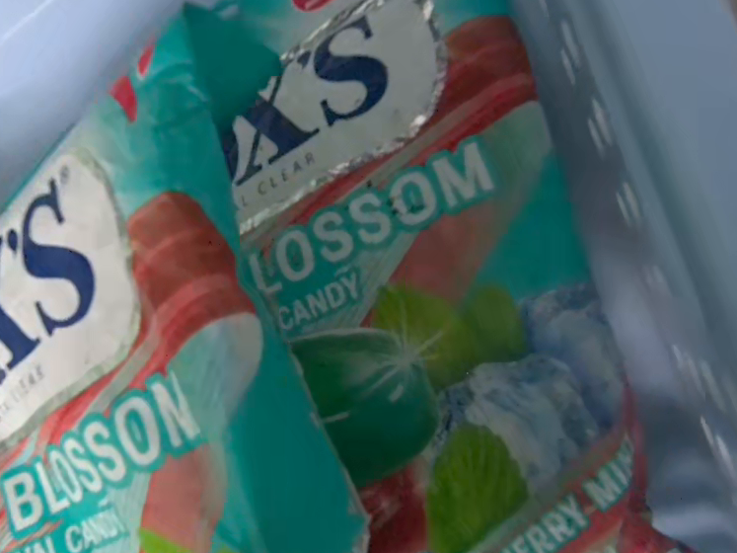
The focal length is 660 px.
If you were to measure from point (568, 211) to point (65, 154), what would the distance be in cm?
9.7

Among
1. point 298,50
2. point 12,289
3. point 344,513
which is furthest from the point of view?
point 298,50

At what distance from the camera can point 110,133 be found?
0.374 feet

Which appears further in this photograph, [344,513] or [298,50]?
[298,50]

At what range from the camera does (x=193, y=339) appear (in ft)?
0.327

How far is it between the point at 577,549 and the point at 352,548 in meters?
0.053

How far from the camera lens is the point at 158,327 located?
0.103m

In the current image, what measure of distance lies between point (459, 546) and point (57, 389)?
8.3 cm

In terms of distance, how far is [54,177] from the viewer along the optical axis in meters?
0.118

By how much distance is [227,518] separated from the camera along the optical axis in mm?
90

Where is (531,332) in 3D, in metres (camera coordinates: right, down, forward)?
(0.030, 0.010, 0.136)

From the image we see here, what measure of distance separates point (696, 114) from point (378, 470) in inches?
3.23

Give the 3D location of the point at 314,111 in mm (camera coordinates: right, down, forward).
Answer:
(-13, -33, 148)

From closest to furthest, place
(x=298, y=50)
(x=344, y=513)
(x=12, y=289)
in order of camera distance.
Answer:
1. (x=344, y=513)
2. (x=12, y=289)
3. (x=298, y=50)

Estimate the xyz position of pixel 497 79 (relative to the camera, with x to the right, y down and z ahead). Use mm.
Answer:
(24, -36, 140)

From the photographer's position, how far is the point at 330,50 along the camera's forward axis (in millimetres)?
149

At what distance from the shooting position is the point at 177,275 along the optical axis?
0.342ft

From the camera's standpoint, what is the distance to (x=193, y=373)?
9.8cm

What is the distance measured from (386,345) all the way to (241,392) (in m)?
0.051

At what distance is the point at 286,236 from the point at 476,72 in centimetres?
4.9

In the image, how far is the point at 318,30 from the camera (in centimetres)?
15.1

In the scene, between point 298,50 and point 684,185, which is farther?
point 298,50
